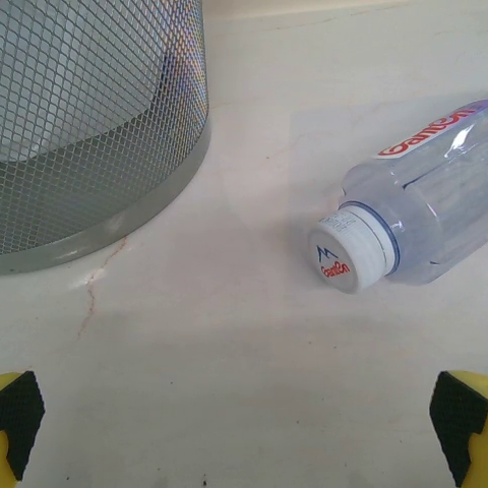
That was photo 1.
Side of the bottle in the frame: right.
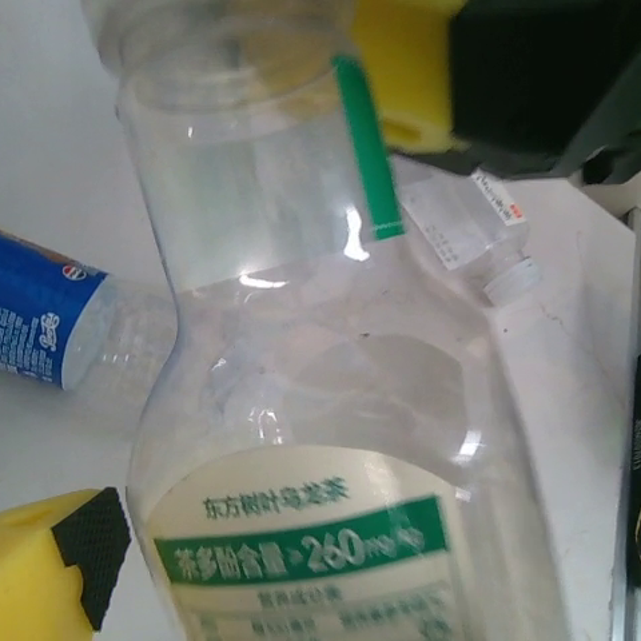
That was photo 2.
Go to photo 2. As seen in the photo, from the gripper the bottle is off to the right.
